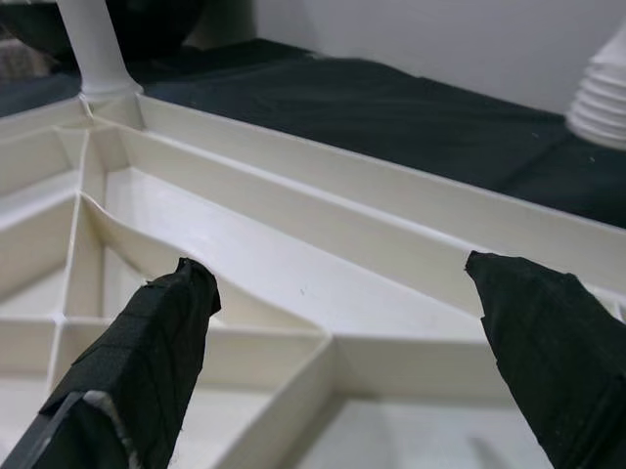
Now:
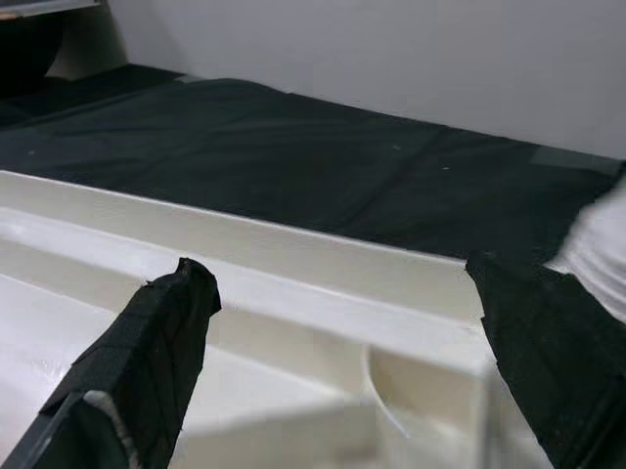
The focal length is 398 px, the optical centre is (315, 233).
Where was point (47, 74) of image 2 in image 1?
[184, 42]
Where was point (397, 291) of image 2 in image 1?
[575, 251]
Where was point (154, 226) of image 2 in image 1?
[322, 171]
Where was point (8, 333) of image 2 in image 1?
[201, 245]
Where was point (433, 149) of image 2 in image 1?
[575, 137]
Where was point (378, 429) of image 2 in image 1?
hidden
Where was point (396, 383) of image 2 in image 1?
hidden
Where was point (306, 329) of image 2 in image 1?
hidden
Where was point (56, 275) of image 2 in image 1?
[232, 205]
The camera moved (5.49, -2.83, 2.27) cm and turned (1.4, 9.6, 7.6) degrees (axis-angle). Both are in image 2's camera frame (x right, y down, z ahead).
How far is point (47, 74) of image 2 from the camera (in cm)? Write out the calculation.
In image 1: (184, 42)
Lens distortion: small
Without the rotation = (184, 42) rotated by (-1.4, -9.6, -7.6) degrees = (81, 64)
Disparity in x = 81 − 47 = 34 px
Pixels from centre = 81 − 315 = -234 px
Depth = (focal length × move right − pixels from centre × move ahead) ÷ disparity = (398 × 5.49 − (-234) × 2.27) ÷ 34 = (2185.02 − (-531.18)) ÷ 34 = 2716.2 ÷ 34 = 79.9 cm
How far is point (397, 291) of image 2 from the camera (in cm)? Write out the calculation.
In image 1: (575, 251)
Lens distortion: small
Without the rotation = (575, 251) rotated by (-1.4, -9.6, -7.6) degrees = (489, 231)
Disparity in x = 489 − 397 = 92 px
Pixels from centre = 489 − 315 = 174 px
Depth = (focal length × move right − pixels from centre × move ahead) ÷ disparity = (398 × 5.49 − 174 × 2.27) ÷ 92 = (2185.02 − 394.98) ÷ 92 = 1790.04 ÷ 92 = 19.5 cm
